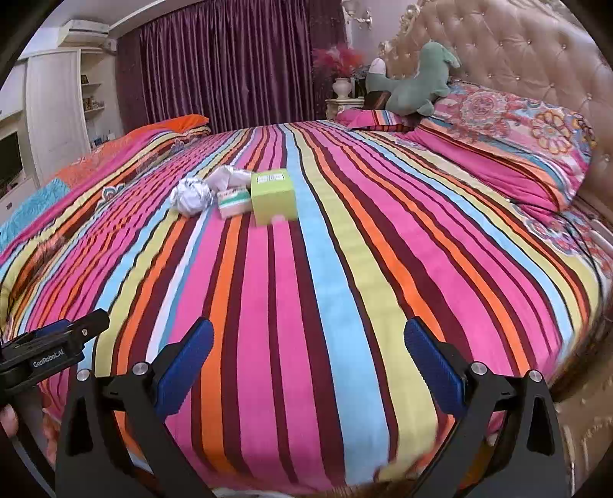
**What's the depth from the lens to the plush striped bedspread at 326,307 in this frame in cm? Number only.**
19.5

